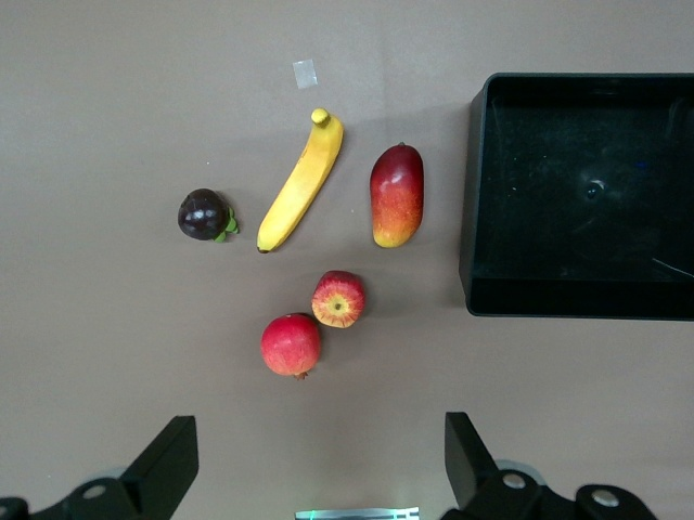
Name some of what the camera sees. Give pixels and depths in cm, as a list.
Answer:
- banana [300,184]: 50.0 cm
- box [474,217]: 43.9 cm
- apple [337,300]: 50.7 cm

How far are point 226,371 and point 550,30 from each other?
60.2 cm

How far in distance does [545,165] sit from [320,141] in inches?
10.84

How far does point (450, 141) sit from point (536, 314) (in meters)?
0.228

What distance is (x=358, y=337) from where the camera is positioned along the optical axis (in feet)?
1.920

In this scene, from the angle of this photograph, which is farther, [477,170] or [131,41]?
[131,41]

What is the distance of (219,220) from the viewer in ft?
1.668

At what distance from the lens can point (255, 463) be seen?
649 millimetres

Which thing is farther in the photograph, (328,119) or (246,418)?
(246,418)

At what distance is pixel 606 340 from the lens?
22.33 inches

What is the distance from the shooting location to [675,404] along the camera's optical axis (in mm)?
587

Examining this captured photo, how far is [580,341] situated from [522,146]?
0.278 meters

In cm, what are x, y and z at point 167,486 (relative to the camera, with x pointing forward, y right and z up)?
(12.5, -5.5, -6.7)

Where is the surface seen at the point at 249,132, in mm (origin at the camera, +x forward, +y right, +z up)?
(520, -125, 164)

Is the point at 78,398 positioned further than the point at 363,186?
Yes

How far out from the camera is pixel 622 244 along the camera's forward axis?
1.737 ft

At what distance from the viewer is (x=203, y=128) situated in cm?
52.1

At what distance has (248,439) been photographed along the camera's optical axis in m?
0.638
